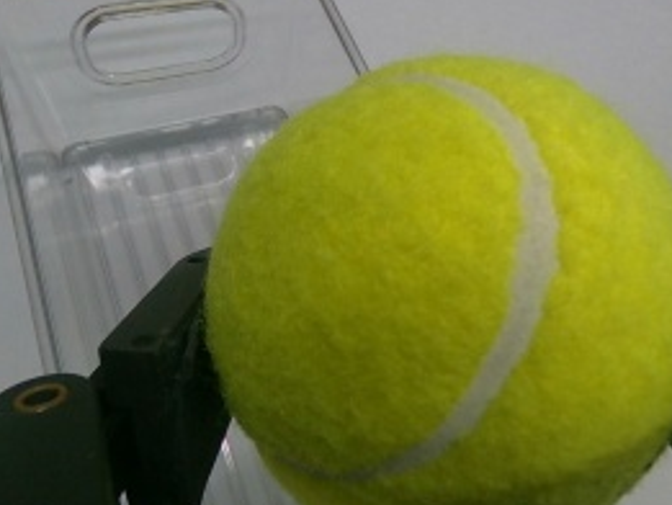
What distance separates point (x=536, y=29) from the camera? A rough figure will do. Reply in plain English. Point (x=536, y=29) sits about 12 inches away.
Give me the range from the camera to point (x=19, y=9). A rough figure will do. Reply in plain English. The depth is 8 inches.
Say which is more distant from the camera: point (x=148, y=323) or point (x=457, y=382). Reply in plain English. The more distant is point (x=148, y=323).
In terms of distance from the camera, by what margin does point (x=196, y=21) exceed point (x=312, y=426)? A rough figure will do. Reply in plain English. 9 inches.
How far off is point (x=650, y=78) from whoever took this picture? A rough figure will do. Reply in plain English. Maybe 12 inches.
